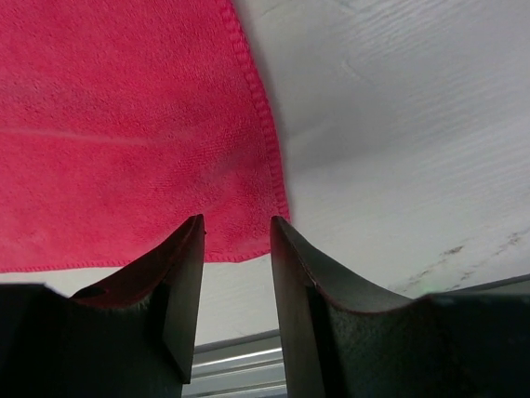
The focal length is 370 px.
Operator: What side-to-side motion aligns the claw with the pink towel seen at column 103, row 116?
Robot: From here, 5.8 cm left.
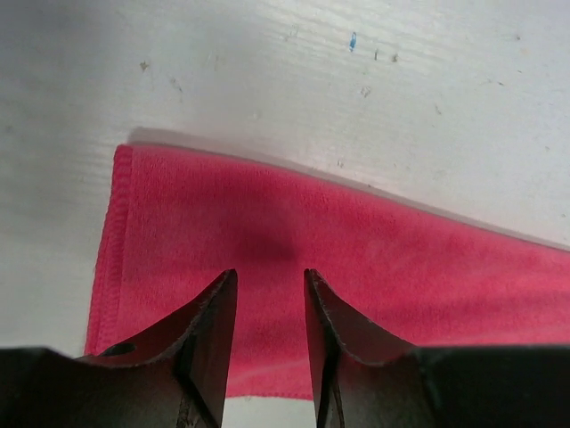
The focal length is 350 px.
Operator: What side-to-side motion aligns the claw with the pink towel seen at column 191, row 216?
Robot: From here, 3.5 cm left.
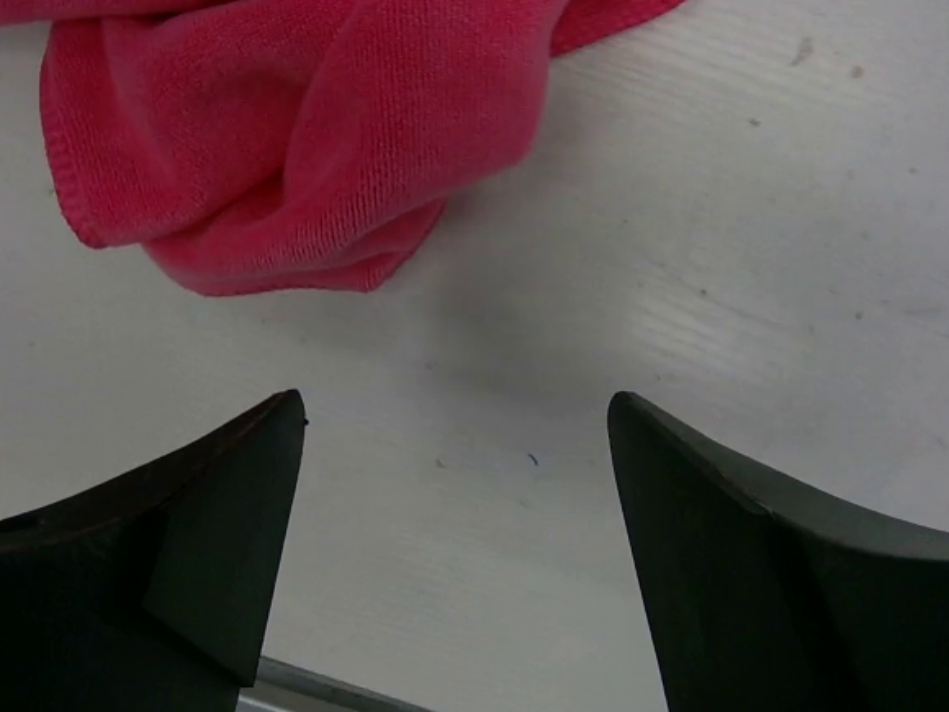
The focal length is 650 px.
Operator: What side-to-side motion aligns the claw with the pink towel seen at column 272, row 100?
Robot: From here, 4.3 cm left.
